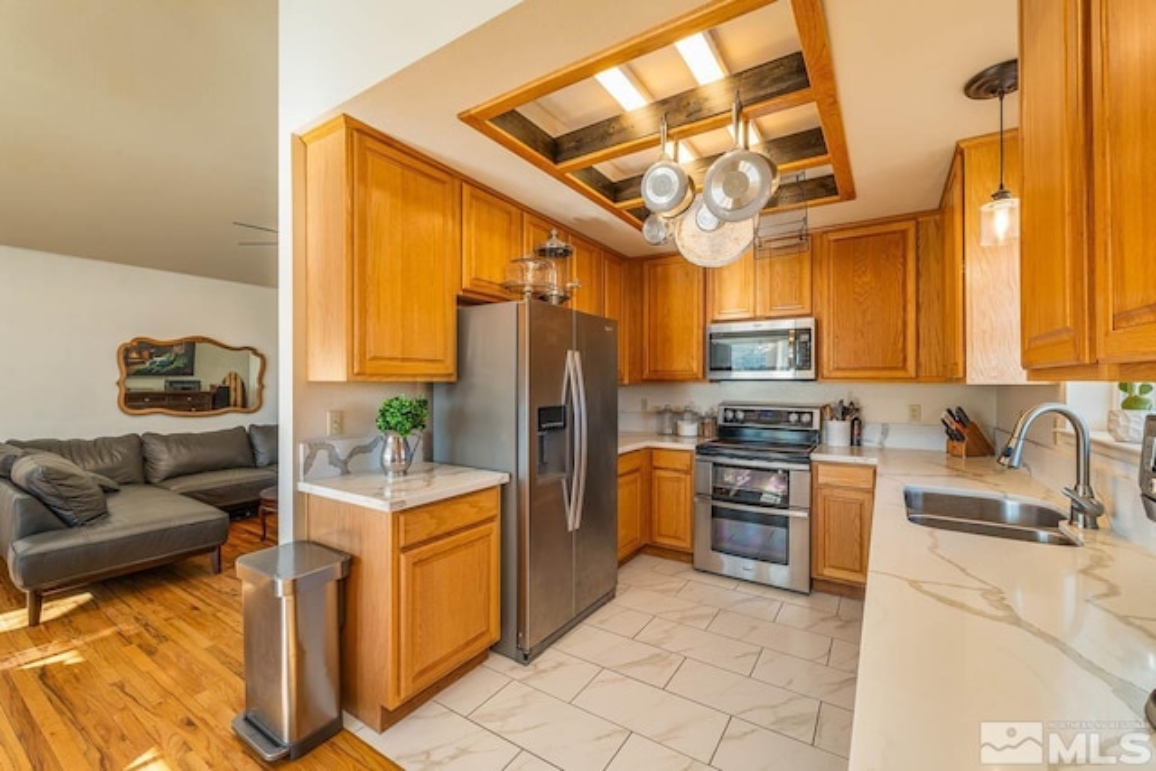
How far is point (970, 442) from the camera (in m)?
2.76
